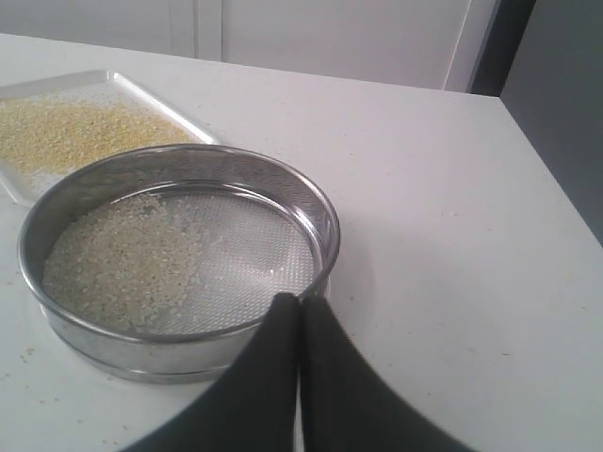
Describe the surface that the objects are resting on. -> They are resting on a plain, white, flat surface.
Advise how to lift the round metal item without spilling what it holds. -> Grip the rim and keep it level.
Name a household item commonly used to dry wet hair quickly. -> A hair dryer.
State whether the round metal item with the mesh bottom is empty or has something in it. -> It has a patch of small, pale grains in it.
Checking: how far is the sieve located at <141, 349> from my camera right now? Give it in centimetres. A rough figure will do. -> around 26 cm
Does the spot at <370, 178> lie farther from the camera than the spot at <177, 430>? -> yes
